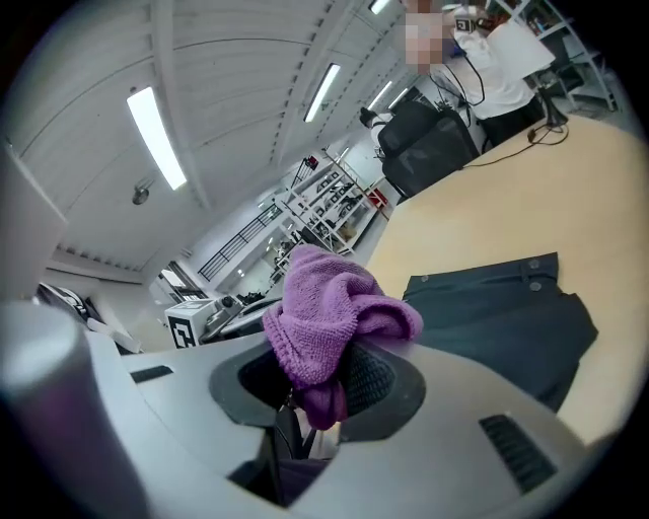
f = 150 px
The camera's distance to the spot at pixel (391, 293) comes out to 1.2 feet.
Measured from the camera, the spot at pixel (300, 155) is 11.8 feet away.
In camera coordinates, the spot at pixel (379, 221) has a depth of 11.5 feet.
